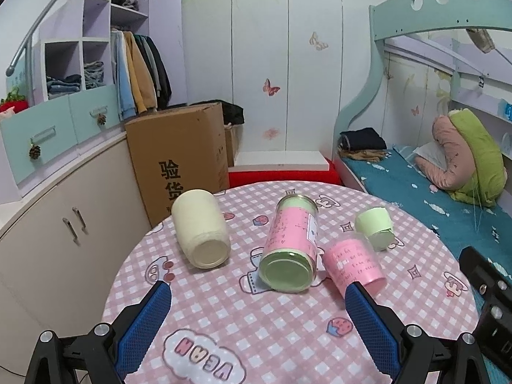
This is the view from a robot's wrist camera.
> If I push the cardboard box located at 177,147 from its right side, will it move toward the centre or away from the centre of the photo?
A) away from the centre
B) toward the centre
A
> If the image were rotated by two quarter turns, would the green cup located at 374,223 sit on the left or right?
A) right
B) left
B
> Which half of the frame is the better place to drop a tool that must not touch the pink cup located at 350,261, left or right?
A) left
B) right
A
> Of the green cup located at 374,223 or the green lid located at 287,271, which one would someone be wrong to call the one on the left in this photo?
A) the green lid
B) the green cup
B
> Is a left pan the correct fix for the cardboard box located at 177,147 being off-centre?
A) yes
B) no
A
